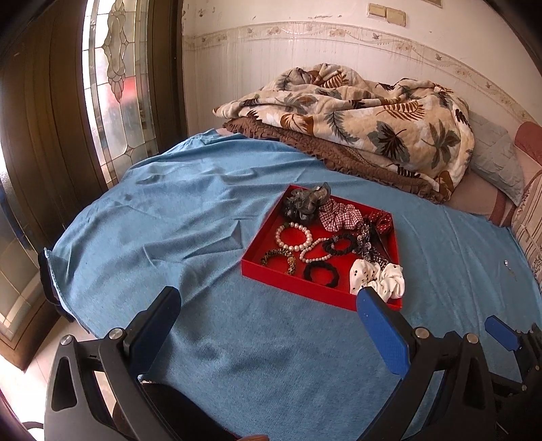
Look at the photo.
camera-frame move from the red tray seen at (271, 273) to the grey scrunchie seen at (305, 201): 0.058 m right, 0.104 m up and 0.078 m forward
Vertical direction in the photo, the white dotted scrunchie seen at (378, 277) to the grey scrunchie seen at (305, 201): up.
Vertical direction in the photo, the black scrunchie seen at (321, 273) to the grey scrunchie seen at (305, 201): up.
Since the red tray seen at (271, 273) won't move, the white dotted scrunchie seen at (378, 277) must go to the left in the image to meet it.
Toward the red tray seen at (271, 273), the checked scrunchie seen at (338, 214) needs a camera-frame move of 0.127 m left, 0.084 m down and 0.102 m back.
